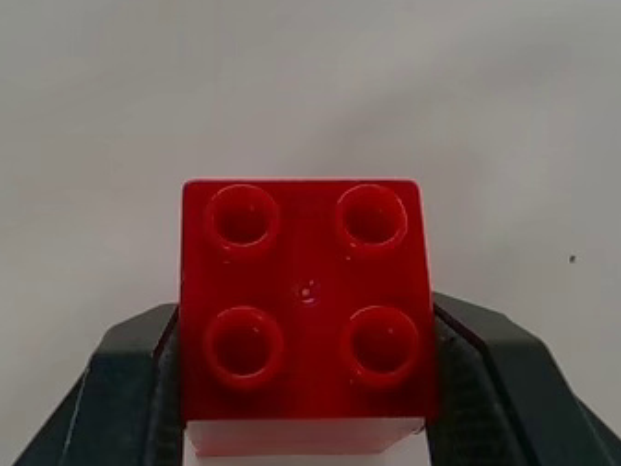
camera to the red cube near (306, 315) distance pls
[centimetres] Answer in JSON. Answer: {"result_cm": 8.7}
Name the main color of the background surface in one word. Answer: Gray.
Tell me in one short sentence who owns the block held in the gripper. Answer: I can't tell who owns the block from this photo.
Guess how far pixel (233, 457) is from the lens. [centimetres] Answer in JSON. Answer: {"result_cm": 8.9}
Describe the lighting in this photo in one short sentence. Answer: The lighting is rather dim and soft.
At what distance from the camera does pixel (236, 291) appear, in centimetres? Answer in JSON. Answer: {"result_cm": 8.7}
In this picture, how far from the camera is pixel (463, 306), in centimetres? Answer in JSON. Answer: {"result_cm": 9.1}
